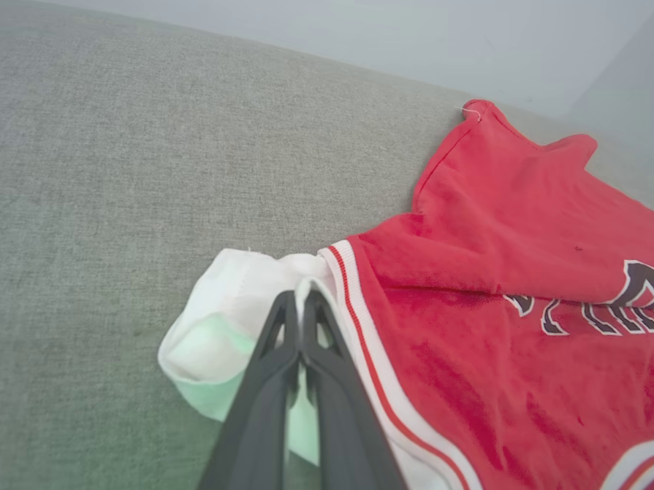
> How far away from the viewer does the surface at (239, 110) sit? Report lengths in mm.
228 mm
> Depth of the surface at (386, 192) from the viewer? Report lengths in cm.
21.7 cm
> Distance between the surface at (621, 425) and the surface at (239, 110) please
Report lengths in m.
0.272 m
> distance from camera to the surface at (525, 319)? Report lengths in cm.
19.7 cm
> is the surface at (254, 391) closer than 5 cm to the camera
no
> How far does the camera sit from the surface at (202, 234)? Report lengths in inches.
6.4 in
